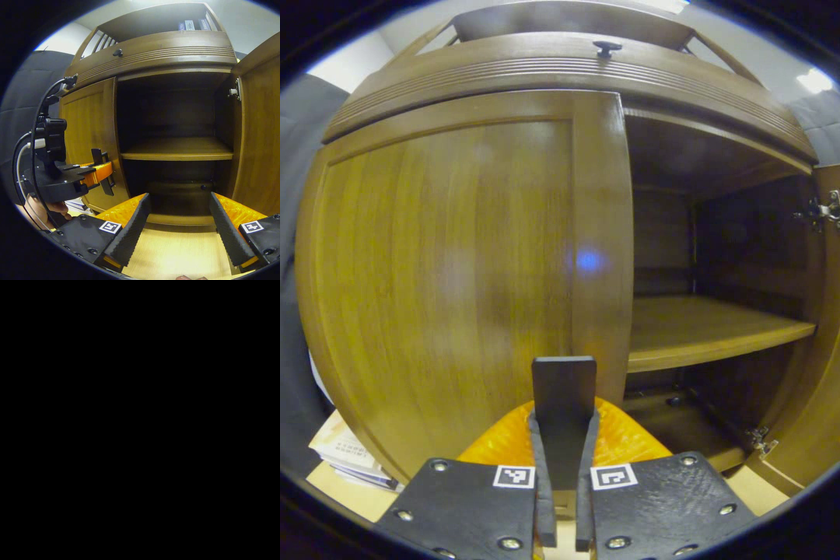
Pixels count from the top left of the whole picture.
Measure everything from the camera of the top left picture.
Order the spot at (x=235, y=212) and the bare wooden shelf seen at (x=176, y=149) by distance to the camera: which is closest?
spot at (x=235, y=212)

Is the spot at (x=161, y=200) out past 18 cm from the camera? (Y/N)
Y

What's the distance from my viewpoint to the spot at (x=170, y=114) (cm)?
47.3

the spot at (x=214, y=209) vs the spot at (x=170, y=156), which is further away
spot at (x=170, y=156)

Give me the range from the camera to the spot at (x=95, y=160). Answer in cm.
25.5

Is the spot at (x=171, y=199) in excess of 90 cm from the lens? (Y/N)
N

